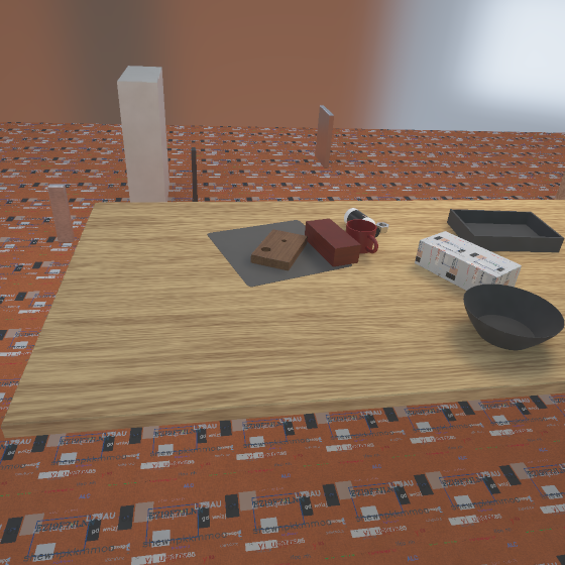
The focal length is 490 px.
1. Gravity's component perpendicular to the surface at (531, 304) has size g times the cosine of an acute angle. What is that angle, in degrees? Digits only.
59
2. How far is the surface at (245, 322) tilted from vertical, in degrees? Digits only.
90
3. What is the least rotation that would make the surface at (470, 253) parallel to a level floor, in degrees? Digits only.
0
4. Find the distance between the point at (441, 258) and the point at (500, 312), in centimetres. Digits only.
19
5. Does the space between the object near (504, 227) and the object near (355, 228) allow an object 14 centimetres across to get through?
Yes.
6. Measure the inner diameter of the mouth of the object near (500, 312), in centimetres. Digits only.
18
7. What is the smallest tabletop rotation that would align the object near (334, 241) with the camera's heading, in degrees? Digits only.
25
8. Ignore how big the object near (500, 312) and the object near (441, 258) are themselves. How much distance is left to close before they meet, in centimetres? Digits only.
2
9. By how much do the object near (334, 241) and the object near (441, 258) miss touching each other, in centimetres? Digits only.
14
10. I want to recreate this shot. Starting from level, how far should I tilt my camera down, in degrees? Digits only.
31
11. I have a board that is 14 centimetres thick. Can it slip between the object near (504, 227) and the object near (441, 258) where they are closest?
No.
